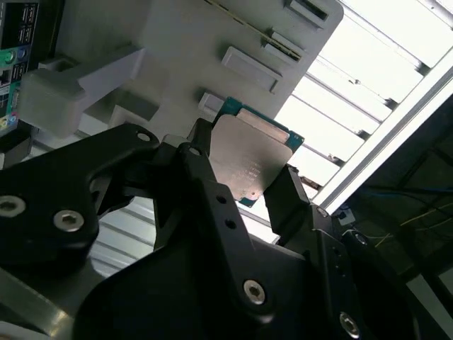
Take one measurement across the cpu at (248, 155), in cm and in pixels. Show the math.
True size: about 4.2 cm
Opposite edges: (210, 130), (277, 174)
Size in pixels = sqrt((277 - 210)^2 + (174 - 130)^2) = 80 px
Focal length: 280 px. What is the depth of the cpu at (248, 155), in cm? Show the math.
Depth = focal length * true size / size in pixels = 280 * 4.2 / 80 = 14.7 cm
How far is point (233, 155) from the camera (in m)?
0.142
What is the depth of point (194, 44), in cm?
25.6
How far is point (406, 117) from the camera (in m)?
0.289
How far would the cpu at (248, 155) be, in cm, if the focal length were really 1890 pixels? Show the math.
Depth = focal length * true size / size in pixels = 1890 * 4.2 / 80 = 99.2 cm
